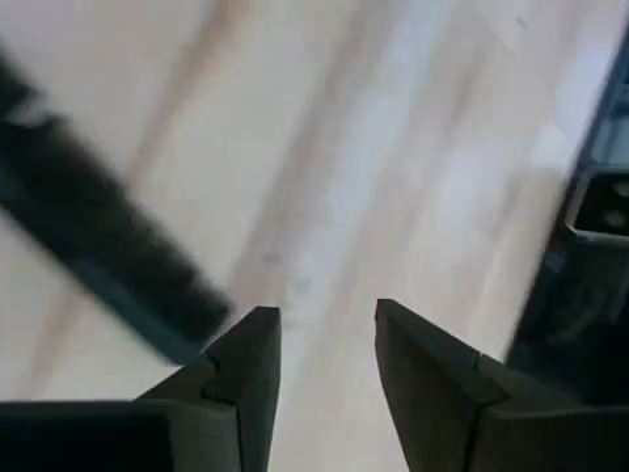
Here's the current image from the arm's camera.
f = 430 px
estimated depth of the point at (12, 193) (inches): 4.3
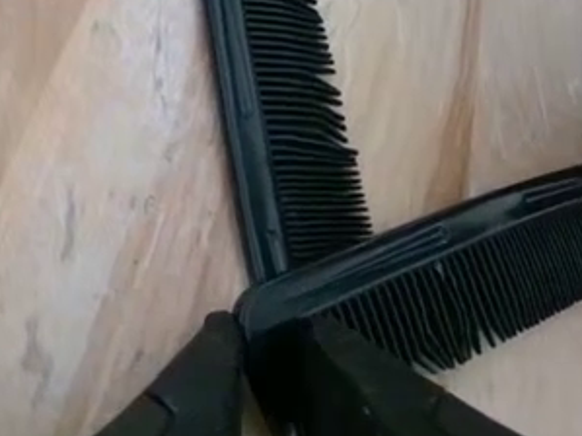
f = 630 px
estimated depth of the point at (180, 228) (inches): 4.4
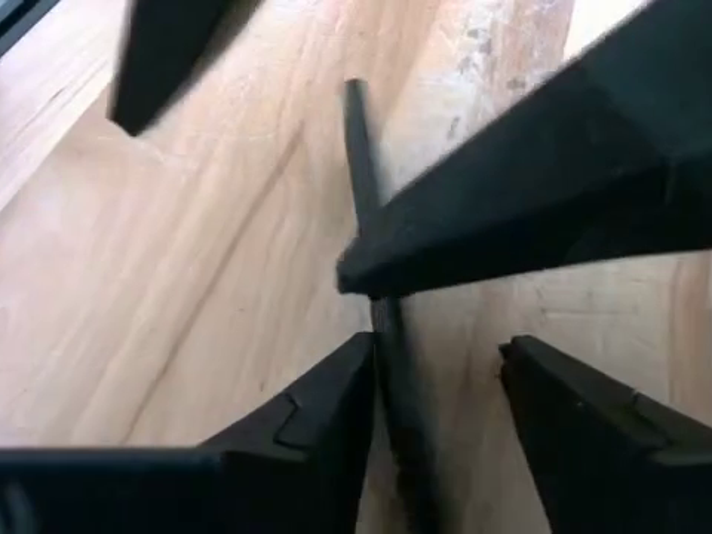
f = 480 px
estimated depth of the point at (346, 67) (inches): 4.7
